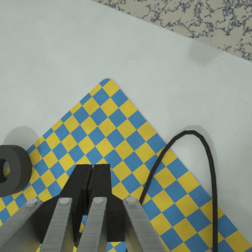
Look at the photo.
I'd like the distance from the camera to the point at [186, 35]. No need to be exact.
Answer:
It's 0.90 metres away.
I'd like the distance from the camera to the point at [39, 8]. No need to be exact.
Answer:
It's 0.28 metres away.
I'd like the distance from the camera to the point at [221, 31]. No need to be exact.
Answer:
It's 0.86 metres away.
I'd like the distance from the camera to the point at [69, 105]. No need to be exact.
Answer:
It's 0.25 metres away.
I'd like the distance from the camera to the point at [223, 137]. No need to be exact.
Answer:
It's 0.20 metres away.
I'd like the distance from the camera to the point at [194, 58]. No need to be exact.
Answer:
It's 0.21 metres away.
